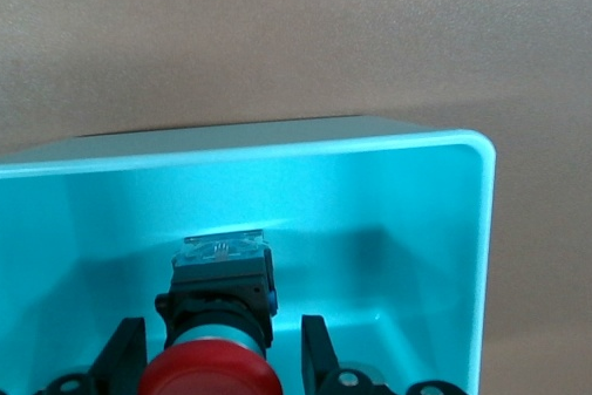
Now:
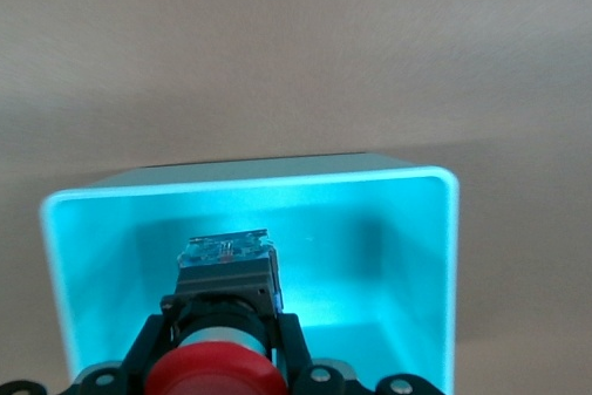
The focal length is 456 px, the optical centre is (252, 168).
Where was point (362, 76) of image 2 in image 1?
[360, 16]
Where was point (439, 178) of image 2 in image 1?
[470, 146]
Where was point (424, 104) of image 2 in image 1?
[438, 53]
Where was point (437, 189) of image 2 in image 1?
[468, 160]
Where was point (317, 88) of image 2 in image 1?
[301, 32]
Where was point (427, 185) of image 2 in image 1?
[453, 156]
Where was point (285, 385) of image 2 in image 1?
on the gripper
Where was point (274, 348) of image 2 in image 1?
moved
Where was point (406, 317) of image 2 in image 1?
[415, 321]
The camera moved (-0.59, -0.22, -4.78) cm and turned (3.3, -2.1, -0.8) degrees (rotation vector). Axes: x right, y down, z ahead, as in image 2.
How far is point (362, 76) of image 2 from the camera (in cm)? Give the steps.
Same point in image 1: (360, 16)
Lens distortion: small
Without the rotation = (360, 16) rotated by (-3.3, 2.1, 0.8) degrees = (378, 45)
Shift in y = 45 - 76 = -31 px
Pixels from centre = 45 - 168 = -123 px
Depth = (focal length * move down - pixels from centre * move ahead) / shift = (456 * (-0.22) - (-123) * (-4.78)) / (-31) = (-100.32 - 587.94) / (-31) = -688.26 / (-31) = 22.2 cm
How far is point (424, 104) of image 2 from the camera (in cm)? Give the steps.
Same point in image 1: (438, 53)
Lens distortion: small
Without the rotation = (438, 53) rotated by (-3.3, 2.1, 0.8) degrees = (457, 82)
Shift in x = 457 - 424 = 33 px
Pixels from centre = 457 - 252 = 205 px
Depth = (focal length * move right - pixels from centre * move ahead) / shift = (456 * (-0.59) - 205 * (-4.78)) / 33 = (-269.04 - (-979.9)) / 33 = 710.86 / 33 = 21.5 cm
